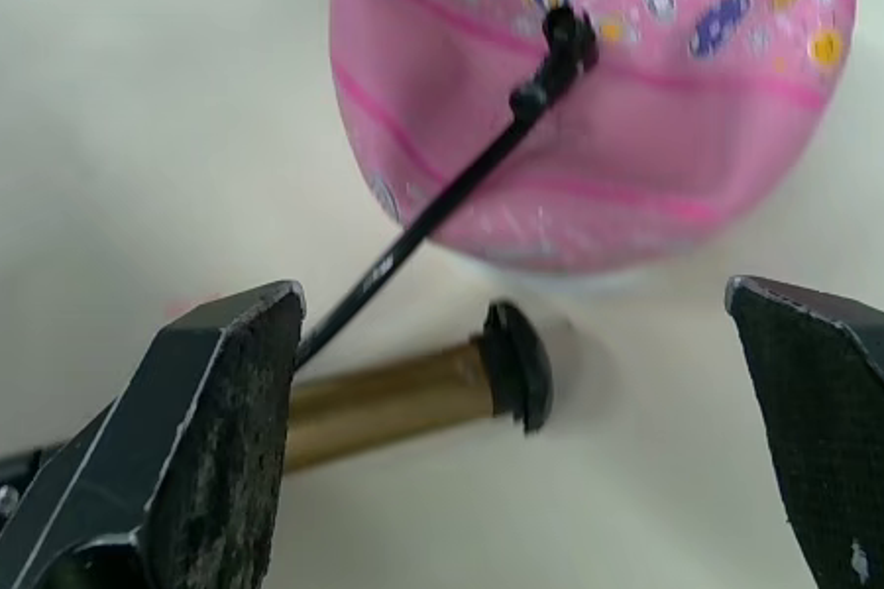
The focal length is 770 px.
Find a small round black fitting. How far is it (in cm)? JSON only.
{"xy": [513, 354], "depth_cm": 25.1}
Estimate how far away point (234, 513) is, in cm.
7.2
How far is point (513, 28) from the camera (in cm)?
26.1
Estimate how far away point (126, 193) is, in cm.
32.4
